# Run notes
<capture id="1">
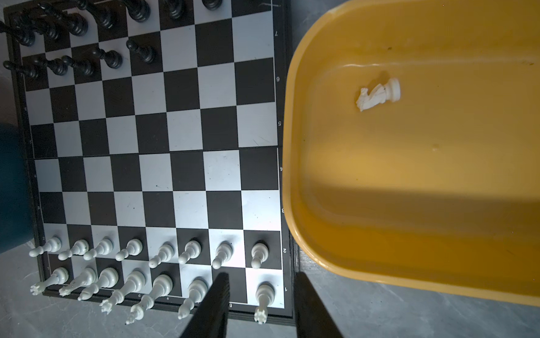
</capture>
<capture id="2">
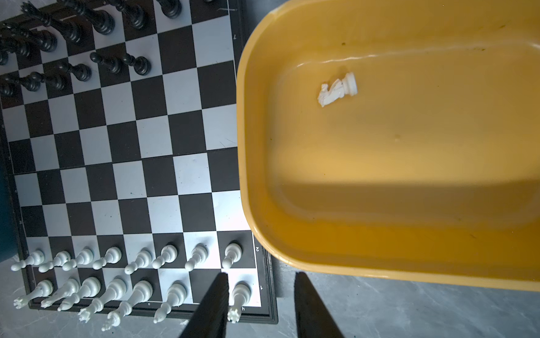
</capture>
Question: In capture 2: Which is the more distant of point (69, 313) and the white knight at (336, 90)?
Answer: point (69, 313)

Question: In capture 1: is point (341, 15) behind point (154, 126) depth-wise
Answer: no

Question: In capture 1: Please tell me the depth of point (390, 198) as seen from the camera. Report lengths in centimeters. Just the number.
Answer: 18.9

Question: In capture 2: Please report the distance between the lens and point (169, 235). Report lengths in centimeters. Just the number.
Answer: 20.6

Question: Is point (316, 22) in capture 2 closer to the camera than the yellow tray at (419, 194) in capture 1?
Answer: yes

